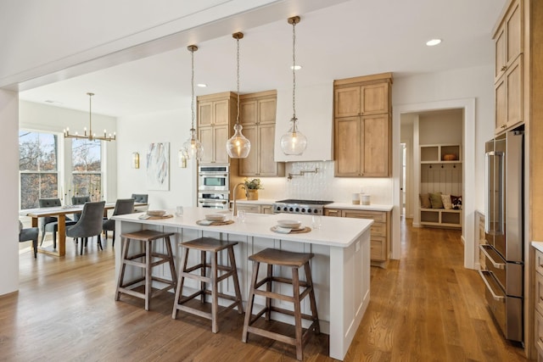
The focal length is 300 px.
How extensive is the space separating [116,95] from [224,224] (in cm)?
434

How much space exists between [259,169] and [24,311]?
371cm

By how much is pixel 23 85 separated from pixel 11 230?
1.66 m

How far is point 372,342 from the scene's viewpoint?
7.80ft

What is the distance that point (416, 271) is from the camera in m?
4.14

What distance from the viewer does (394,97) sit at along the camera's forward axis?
15.5 feet

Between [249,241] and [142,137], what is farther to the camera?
[142,137]

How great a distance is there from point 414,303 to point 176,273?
257 centimetres

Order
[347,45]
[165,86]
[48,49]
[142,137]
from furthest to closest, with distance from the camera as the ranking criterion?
[142,137], [165,86], [347,45], [48,49]

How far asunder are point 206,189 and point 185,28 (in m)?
3.85

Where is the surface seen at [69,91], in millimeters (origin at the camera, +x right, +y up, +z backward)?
(-3669, 1622, -5422)

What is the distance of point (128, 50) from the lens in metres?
2.45

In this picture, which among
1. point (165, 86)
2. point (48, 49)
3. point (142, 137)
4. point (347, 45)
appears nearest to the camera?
point (48, 49)

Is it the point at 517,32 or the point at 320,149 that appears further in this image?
the point at 320,149

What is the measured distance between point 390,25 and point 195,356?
3484mm

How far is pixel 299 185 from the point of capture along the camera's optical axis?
18.1 feet

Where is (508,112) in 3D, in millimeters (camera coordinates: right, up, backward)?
(2062, 598, -2590)

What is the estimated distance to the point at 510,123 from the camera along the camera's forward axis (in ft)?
8.27

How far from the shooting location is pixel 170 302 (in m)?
3.12

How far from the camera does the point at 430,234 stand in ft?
21.9

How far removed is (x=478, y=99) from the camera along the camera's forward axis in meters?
4.25

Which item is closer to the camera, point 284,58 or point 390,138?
point 284,58

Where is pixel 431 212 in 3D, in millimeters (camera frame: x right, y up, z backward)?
(4057, -796, -7555)
